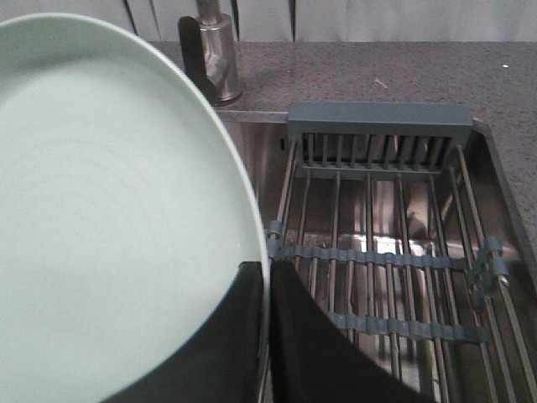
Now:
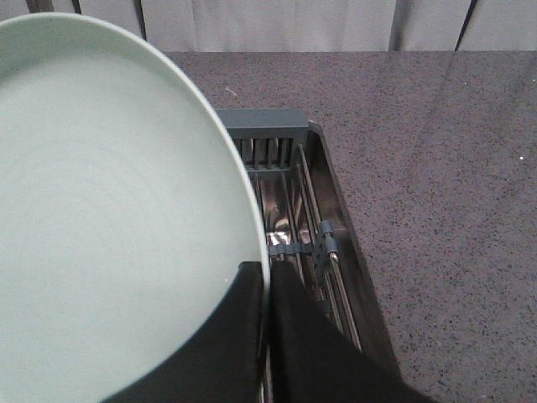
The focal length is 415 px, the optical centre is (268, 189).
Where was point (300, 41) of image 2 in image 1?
[464, 30]
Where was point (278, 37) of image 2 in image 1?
[438, 25]
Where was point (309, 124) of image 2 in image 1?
[473, 123]
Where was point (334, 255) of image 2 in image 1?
[503, 278]
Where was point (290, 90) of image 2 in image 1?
[450, 83]
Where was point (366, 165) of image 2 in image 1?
out of view
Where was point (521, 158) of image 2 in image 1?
out of view
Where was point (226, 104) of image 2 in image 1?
[374, 97]
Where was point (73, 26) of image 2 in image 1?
moved
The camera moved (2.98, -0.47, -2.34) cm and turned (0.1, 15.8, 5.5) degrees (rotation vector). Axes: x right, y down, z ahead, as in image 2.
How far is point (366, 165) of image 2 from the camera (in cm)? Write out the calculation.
Same point in image 1: out of view, so can't triangulate
Depth by eye ≈ 44.7 cm
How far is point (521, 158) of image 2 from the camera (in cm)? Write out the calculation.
Same point in image 1: out of view, so can't triangulate
Depth by eye ≈ 46.3 cm
